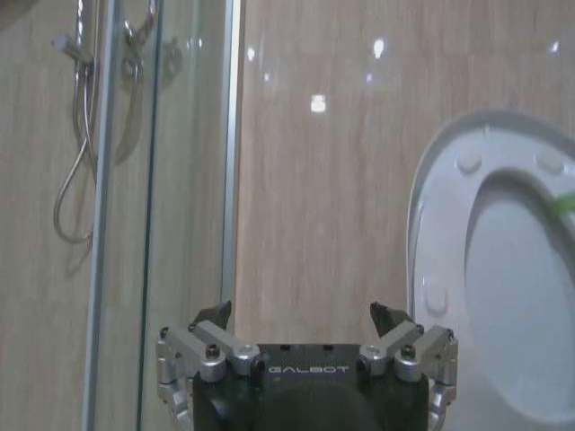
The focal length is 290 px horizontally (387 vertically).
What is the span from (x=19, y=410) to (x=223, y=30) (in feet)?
3.45

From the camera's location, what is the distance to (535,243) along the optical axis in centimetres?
50.8

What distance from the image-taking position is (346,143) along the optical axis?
81.5cm

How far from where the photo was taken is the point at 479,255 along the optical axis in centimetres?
52.1

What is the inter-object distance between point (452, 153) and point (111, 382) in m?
0.65

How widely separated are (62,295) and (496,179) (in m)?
1.17

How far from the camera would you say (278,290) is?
0.78 meters

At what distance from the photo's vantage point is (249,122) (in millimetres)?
851

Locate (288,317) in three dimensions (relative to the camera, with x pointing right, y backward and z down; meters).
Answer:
(0.002, -0.762, 0.192)

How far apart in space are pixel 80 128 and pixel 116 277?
2.331 ft

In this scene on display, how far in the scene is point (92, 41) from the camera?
0.93m

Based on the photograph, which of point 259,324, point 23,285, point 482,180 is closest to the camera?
point 482,180

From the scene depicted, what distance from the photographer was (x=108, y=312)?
41.6 cm

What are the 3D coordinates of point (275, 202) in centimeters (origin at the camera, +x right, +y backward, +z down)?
(-3.6, -81.1, -3.6)

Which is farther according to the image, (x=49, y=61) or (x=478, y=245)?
(x=49, y=61)

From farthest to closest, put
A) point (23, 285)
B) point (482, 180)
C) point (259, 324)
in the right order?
point (23, 285) → point (259, 324) → point (482, 180)

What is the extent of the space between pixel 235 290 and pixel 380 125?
0.53m

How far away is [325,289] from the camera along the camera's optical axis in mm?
762

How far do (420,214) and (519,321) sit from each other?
20.9cm

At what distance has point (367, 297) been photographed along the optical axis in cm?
74.8

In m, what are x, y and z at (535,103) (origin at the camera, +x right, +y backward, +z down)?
(0.656, -0.761, -0.231)

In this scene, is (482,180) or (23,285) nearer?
(482,180)
